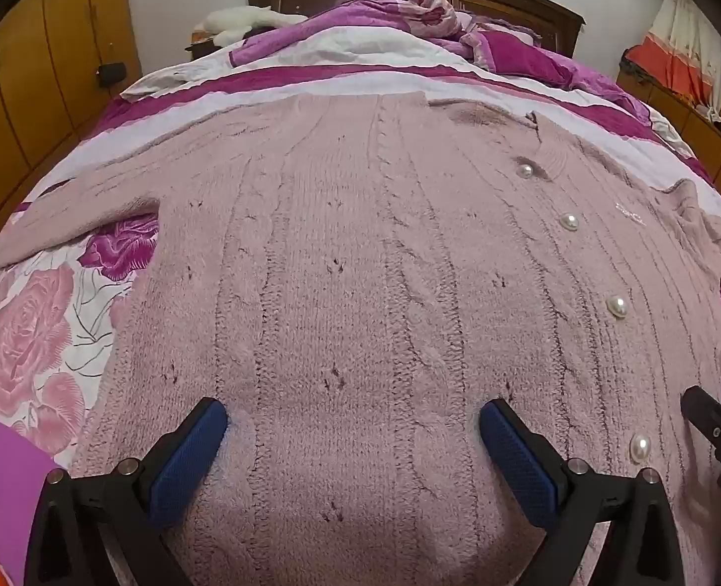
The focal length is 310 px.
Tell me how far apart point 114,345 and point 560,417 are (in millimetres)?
184

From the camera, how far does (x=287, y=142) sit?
20.4cm

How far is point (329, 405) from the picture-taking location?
93 millimetres

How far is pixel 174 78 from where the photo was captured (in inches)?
18.45

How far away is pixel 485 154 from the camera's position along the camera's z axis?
210mm

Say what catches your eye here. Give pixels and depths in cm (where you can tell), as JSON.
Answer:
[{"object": "bedspread", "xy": [30, 338]}, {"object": "dusty-pink cardigan", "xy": [354, 288], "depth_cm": 12.1}]

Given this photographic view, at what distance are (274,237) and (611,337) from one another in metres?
0.165

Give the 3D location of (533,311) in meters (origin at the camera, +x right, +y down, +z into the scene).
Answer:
(0.073, 0.007, 0.115)

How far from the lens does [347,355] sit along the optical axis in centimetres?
10.4

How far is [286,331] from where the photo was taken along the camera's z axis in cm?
10.9

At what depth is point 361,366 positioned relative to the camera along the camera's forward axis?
0.101 meters

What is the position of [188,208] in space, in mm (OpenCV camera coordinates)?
(-95, -49, 147)

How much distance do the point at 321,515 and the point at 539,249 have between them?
15.1 centimetres

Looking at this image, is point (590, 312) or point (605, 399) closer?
point (605, 399)

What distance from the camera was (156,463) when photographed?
5.8 centimetres

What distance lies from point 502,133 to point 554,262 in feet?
0.625

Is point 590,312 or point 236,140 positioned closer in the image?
point 590,312

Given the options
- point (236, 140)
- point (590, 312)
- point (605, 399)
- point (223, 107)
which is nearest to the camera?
point (605, 399)
